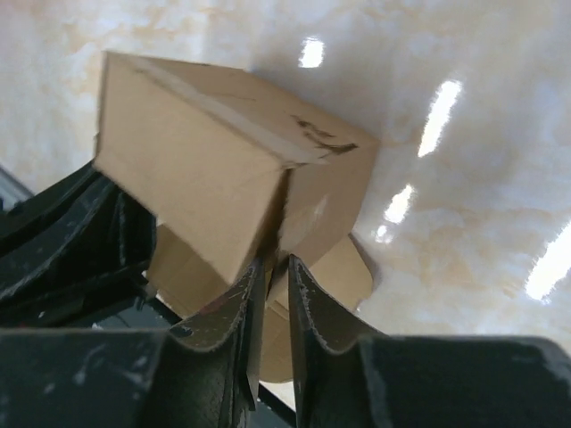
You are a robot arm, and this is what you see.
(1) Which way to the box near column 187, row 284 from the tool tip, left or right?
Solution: Left
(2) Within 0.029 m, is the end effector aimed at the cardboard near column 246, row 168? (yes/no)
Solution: No
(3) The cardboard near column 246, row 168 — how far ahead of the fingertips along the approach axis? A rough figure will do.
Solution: 0.02 m
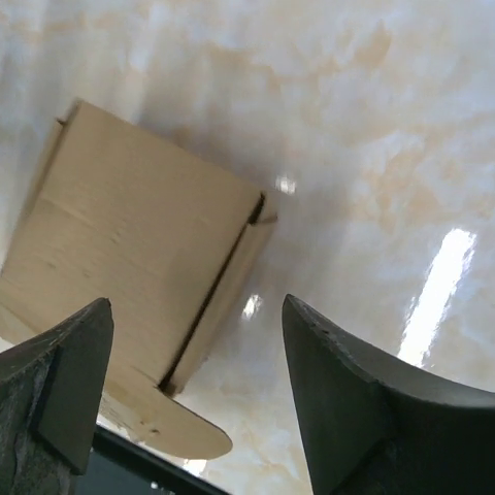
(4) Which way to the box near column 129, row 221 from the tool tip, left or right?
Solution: Left
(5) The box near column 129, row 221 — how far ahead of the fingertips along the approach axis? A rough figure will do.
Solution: 0.05 m
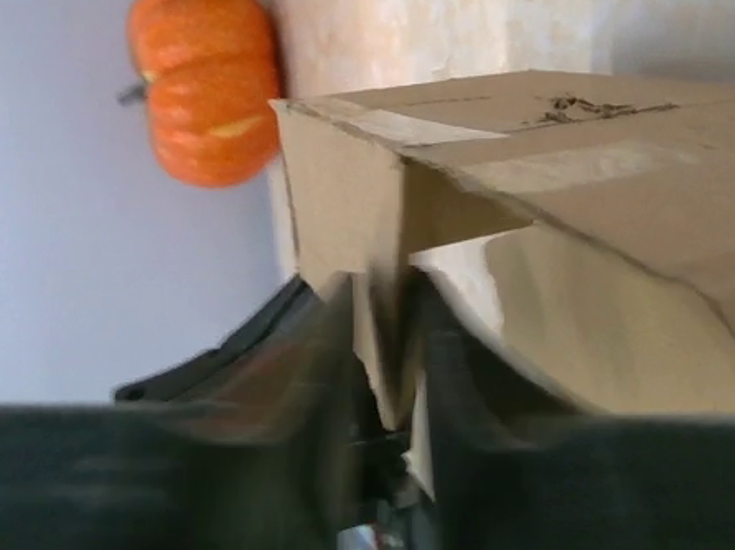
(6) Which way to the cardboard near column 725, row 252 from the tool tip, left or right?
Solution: Right
